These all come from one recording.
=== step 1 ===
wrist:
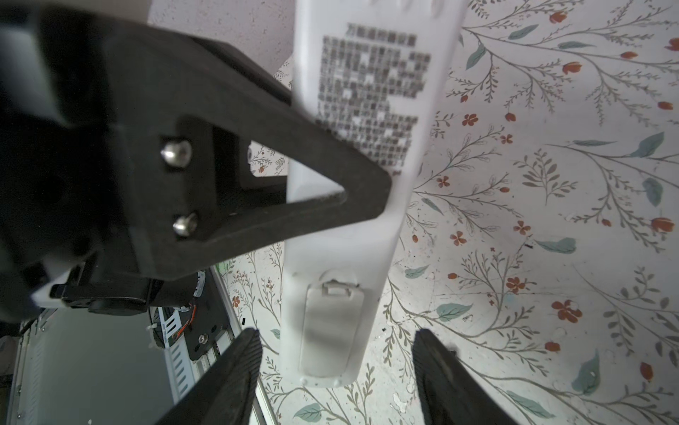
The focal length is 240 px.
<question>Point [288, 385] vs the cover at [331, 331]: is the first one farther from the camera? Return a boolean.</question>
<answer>true</answer>
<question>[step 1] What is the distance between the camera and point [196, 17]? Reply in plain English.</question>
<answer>It's 17.7 inches away.</answer>
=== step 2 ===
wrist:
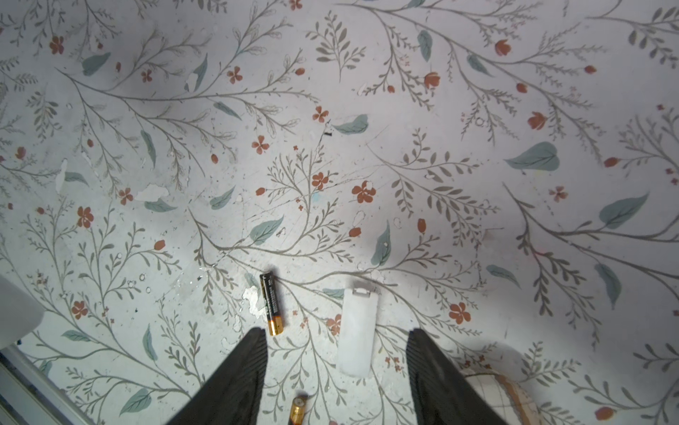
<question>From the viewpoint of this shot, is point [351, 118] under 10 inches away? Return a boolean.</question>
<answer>true</answer>
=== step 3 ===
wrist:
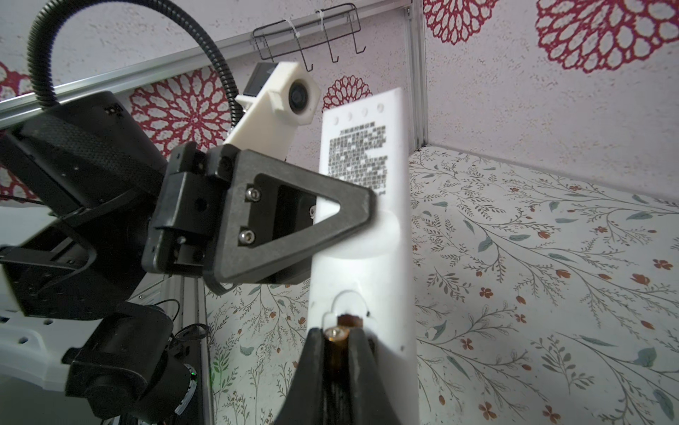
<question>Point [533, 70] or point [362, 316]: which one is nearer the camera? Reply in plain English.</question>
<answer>Point [362, 316] is the nearer one.</answer>
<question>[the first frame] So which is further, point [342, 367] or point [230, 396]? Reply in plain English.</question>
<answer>point [342, 367]</answer>
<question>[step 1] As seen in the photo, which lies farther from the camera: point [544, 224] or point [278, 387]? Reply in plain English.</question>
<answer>Point [278, 387] sits farther back.</answer>
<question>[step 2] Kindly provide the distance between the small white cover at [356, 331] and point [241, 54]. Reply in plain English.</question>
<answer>About 9.0 inches, straight-line.</answer>
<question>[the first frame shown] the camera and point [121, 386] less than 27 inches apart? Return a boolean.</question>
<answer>true</answer>
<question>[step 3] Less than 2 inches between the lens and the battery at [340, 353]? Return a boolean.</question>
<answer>false</answer>
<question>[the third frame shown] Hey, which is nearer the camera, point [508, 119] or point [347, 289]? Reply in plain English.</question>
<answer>Point [347, 289] is nearer the lens.</answer>
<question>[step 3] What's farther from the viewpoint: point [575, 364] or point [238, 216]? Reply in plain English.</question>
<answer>point [575, 364]</answer>
